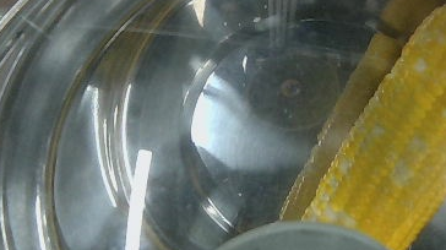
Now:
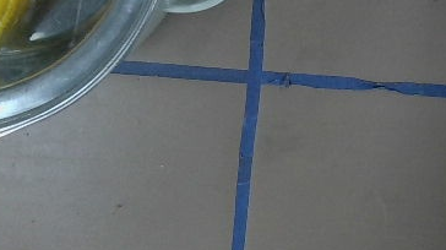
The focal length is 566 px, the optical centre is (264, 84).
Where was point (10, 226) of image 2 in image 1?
out of view
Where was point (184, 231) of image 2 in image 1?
out of view
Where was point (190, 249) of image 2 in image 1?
out of view
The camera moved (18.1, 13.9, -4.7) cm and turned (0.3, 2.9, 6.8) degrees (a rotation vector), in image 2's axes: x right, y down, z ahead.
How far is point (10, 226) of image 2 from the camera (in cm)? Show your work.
In image 1: out of view, so can't triangulate
Estimated depth ~ 43.1 cm
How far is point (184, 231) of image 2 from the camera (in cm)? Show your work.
In image 1: out of view, so can't triangulate
Estimated depth ~ 44.0 cm
